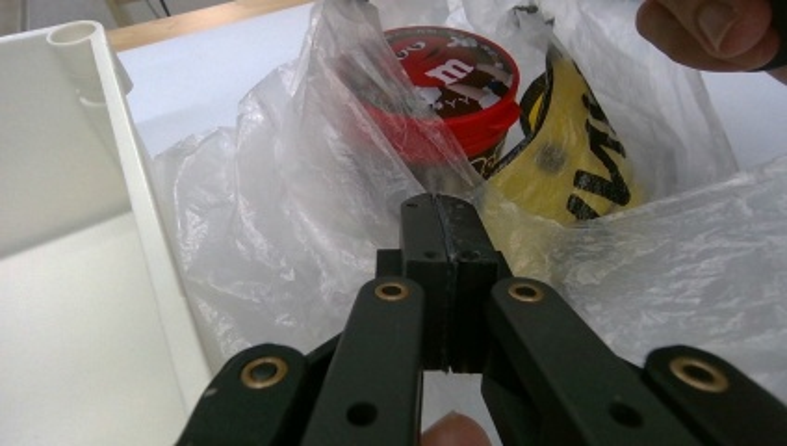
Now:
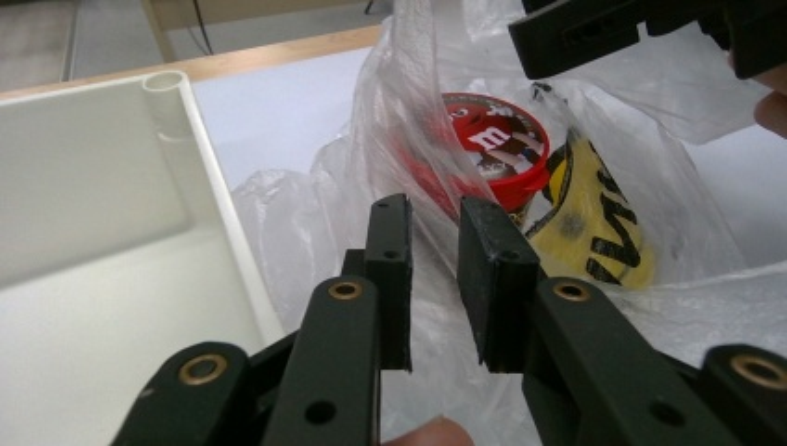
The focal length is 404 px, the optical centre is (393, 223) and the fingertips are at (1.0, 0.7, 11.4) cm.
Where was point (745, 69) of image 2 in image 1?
out of view
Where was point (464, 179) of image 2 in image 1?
[421, 120]
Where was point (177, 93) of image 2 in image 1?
[88, 48]
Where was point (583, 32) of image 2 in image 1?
out of view
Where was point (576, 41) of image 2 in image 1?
out of view
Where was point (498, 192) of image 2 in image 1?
[459, 132]
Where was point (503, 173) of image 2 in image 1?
[466, 109]
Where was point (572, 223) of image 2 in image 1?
[552, 154]
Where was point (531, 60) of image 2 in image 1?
out of view
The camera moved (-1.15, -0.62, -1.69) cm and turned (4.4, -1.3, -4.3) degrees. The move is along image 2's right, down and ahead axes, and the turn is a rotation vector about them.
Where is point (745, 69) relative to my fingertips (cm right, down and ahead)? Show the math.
Match in image 1: out of view, so can't triangulate
Estimated depth ~ 13.1 cm
Right of the camera = (x - centre x) * depth / focal length = (745 - 393) * 13.1 / 404 = 11.4 cm
Down from the camera = (y - centre y) * depth / focal length = (69 - 223) * 13.1 / 404 = -5.0 cm
Offset = (right, down, depth) - fingertips = (11.4, -5.0, 13.1) - (1.0, 0.7, 11.4) = (10.4, -5.7, 1.7) cm
Between the fingers? no
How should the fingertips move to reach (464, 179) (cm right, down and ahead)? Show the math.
Match in image 1: (421, 120)
Lens distortion: small
Without the rotation = (421, 120) rotated by (-4.4, 1.3, 4.3) degrees = (436, 155)
Disparity in x = 436 - 464 = -28 px
Pixels from centre = 436 - 393 = 43 px
Depth = (focal length * move right - pixels from centre * move ahead) / disparity = (404 * (-1.15) - 43 * (-1.69)) / (-28) = (-464.6 - (-72.67)) / (-28) = -391.93 / (-28) = 14.0 cm
Right of the camera = (x - centre x) * depth / focal length = (464 - 393) * 14.0 / 404 = 2.5 cm
Down from the camera = (y - centre y) * depth / focal length = (179 - 223) * 14.0 / 404 = -1.5 cm
Offset = (right, down, depth) - fingertips = (2.5, -1.5, 14.0) - (1.0, 0.7, 11.4) = (1.5, -2.2, 2.6) cm
Between the fingers? no
